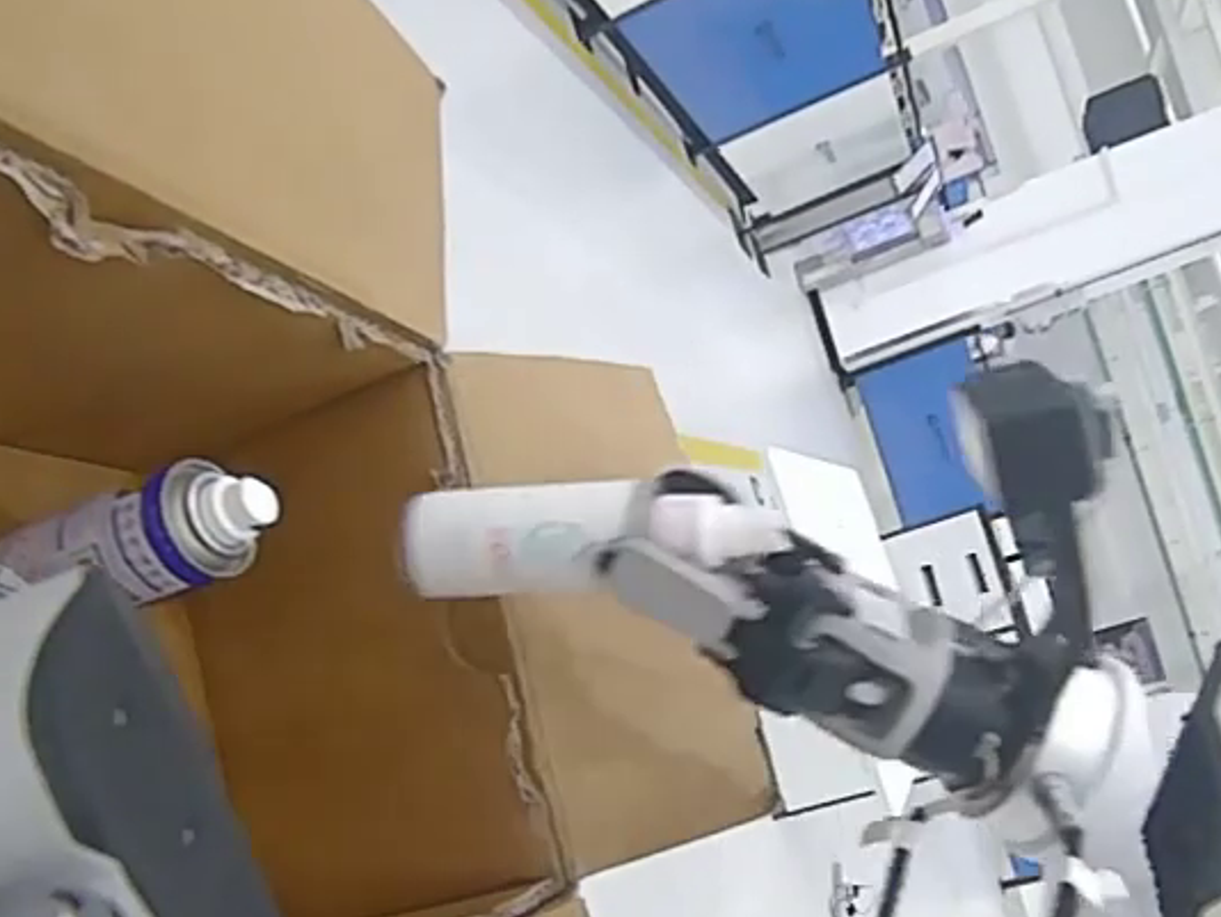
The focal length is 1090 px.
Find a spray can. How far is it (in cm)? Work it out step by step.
Position in the image: (181, 529)
Endpoints: (122, 493), (165, 596)
Size in pixels = sqrt((165 - 122)^2 + (596 - 493)^2) = 112 px
Physical size: about 3.9 cm
Distance = focal length * physical size / size in pixels = 1090 * 3.9 / 112 = 38.0 cm
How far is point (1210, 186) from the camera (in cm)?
519.2
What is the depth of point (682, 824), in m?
0.49
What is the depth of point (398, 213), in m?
0.43
